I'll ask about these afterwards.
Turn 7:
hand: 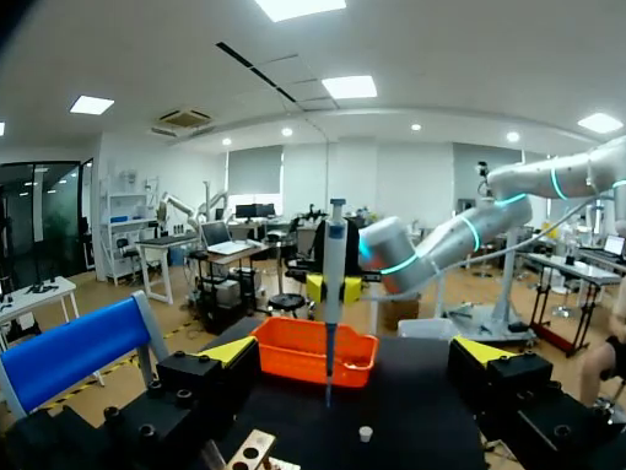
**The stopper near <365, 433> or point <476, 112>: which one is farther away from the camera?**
Point <476, 112>

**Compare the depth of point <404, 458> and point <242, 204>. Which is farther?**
Point <242, 204>

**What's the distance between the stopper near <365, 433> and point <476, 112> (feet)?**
Roughly 13 feet

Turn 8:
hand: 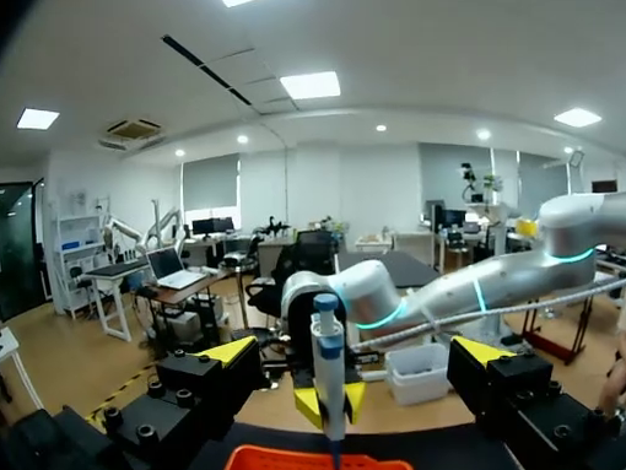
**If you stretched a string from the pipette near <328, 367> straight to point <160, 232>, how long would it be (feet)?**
Roughly 10 feet

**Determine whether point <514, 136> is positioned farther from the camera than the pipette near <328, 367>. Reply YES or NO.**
YES

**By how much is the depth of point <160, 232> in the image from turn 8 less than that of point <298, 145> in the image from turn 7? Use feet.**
10 feet

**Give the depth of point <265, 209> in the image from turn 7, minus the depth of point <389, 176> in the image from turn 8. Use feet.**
3 feet

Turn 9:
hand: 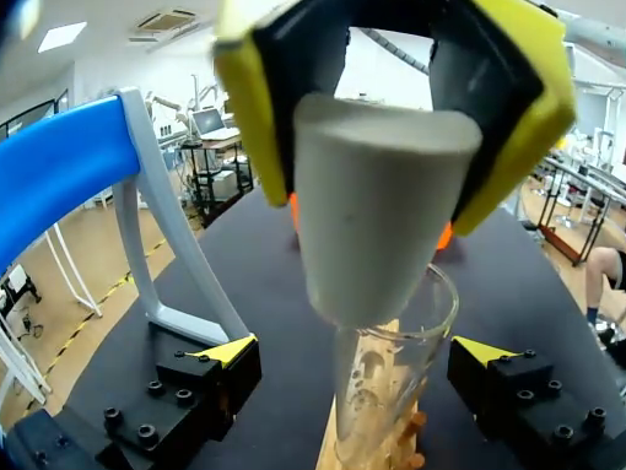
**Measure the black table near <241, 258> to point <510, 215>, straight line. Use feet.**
Roughly 2 feet

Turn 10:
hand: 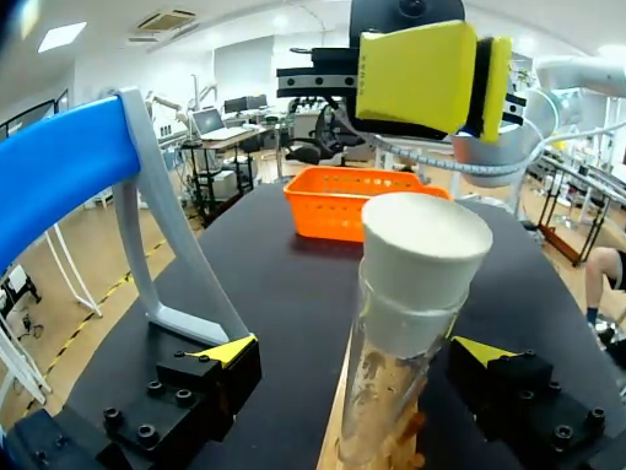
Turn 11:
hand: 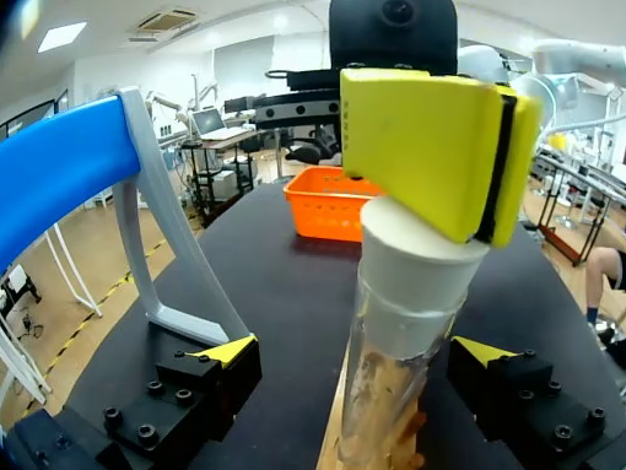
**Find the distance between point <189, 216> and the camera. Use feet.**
Roughly 8 feet

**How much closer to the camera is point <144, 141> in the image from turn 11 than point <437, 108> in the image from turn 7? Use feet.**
10 feet

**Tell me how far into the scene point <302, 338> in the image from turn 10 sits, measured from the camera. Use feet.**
Roughly 1 foot

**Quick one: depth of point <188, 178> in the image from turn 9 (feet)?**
Roughly 9 feet

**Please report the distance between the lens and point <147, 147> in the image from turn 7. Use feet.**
Roughly 14 feet

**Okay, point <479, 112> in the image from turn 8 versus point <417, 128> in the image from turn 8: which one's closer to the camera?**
Point <479, 112> in the image from turn 8

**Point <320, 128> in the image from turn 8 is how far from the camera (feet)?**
Roughly 13 feet

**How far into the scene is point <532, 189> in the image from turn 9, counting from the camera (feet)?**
Roughly 10 feet

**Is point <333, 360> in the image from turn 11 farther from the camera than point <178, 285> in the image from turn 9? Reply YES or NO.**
NO

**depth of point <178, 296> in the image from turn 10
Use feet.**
Roughly 1 foot

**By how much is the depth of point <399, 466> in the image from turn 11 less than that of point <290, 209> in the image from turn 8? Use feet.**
17 feet

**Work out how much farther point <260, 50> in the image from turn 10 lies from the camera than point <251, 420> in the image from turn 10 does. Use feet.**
Roughly 14 feet

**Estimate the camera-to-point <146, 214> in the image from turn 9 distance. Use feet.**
Roughly 9 feet

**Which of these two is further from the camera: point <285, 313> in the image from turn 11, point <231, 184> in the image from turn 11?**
Point <231, 184> in the image from turn 11

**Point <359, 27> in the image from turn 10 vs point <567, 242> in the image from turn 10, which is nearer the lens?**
Point <359, 27> in the image from turn 10

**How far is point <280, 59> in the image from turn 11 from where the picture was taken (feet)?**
Roughly 15 feet

